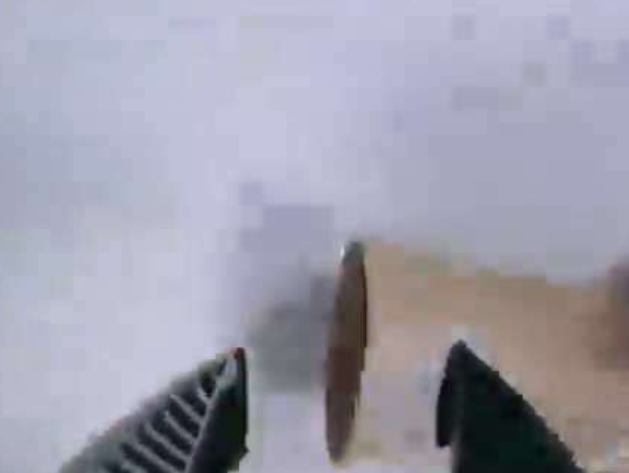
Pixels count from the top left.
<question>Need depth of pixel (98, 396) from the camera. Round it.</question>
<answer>about 27 cm</answer>
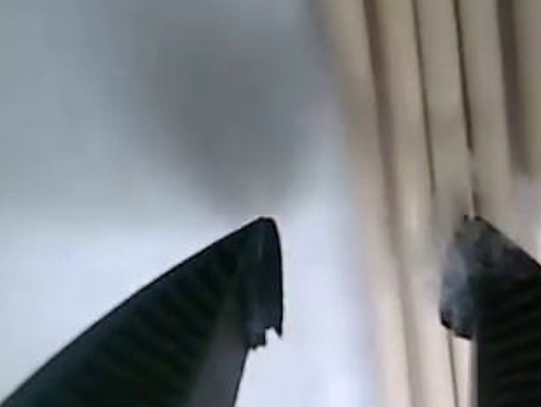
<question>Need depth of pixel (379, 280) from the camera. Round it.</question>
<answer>about 14 cm</answer>
